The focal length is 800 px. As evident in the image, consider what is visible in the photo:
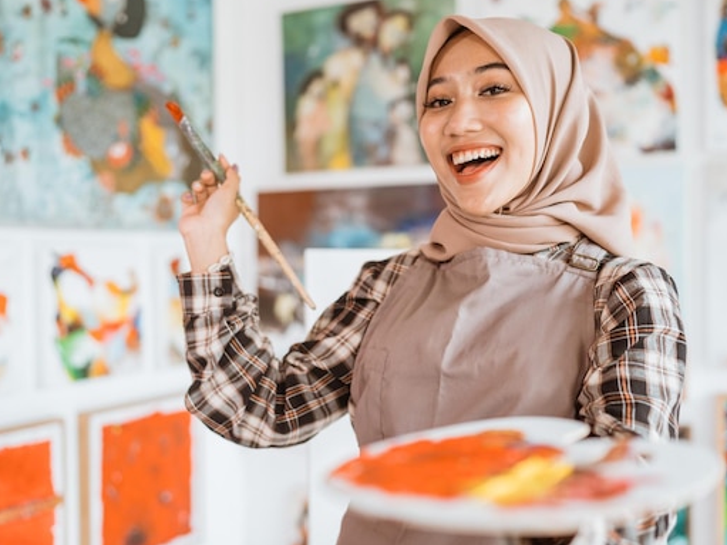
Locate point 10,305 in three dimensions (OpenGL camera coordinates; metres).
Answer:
(-0.78, -0.07, -1.75)

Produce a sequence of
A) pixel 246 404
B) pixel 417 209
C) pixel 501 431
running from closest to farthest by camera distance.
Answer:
pixel 501 431 < pixel 246 404 < pixel 417 209

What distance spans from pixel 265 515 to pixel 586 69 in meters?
1.64

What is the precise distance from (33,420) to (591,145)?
4.50 ft

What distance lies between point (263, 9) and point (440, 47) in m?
1.60

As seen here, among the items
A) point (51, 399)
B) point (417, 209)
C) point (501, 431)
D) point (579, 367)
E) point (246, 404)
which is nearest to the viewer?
point (501, 431)

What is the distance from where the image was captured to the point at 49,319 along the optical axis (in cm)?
184

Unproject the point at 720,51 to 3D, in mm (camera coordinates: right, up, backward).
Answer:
(857, 529, -1919)

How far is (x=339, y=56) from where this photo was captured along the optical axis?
7.89 feet

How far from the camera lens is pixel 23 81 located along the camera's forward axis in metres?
1.77

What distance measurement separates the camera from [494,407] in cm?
93

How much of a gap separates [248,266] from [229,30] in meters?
0.74

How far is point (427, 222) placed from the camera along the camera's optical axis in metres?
2.26

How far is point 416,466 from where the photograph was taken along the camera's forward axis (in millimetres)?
638

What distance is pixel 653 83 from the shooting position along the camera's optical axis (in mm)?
1988

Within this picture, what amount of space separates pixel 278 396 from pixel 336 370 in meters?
0.09

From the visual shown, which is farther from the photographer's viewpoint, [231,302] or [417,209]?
[417,209]

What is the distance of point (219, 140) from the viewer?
246 cm

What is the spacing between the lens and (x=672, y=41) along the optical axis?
1975mm

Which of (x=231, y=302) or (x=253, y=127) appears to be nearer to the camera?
(x=231, y=302)

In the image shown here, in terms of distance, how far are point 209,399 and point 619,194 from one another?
2.03 ft

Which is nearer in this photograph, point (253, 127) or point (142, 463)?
point (142, 463)

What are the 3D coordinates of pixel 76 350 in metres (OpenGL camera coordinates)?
(-0.69, -0.19, -1.92)
